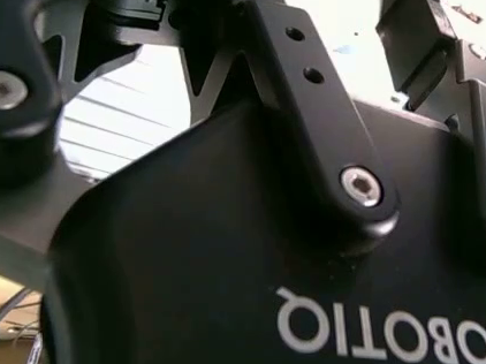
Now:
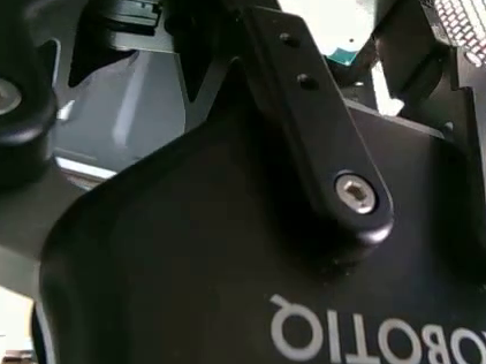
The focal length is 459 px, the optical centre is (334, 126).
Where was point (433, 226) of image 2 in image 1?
on the gripper
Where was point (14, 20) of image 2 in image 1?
on the gripper
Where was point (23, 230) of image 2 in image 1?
on the gripper
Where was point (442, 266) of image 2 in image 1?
on the gripper
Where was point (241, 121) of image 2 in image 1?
on the gripper
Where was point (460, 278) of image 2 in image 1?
on the gripper
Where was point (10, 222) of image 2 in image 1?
on the gripper
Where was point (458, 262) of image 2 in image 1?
on the gripper
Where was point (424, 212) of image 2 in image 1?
on the gripper
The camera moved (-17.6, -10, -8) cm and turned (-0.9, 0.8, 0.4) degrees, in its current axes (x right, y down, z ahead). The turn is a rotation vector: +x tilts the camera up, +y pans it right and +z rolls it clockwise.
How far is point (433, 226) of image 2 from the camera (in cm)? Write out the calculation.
Same point in image 1: it moves with the camera, so can't triangulate
Depth ≈ 8.2 cm
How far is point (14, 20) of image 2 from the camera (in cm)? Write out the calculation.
Same point in image 1: it moves with the camera, so can't triangulate
Depth ≈ 7.2 cm
